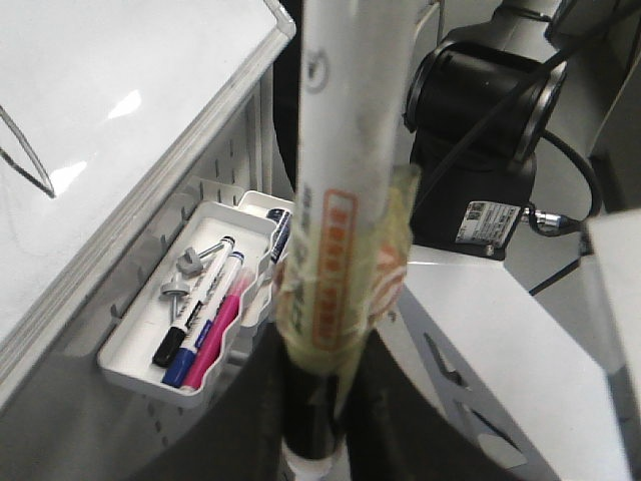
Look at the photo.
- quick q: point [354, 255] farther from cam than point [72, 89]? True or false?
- False.
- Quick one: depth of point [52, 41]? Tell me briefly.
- The camera's distance to point [52, 41] comes out to 298 mm.
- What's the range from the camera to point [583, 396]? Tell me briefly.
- The z-distance from the camera to point [583, 396] is 381 mm.
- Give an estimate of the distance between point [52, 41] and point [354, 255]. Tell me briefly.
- Point [52, 41] and point [354, 255] are 301 mm apart.
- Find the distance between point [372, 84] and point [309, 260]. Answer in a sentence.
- The real-world distance between point [372, 84] and point [309, 260] is approximately 28 mm.
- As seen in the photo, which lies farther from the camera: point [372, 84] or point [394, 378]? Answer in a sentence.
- Comparing point [394, 378] and point [372, 84], the more distant object is point [394, 378].
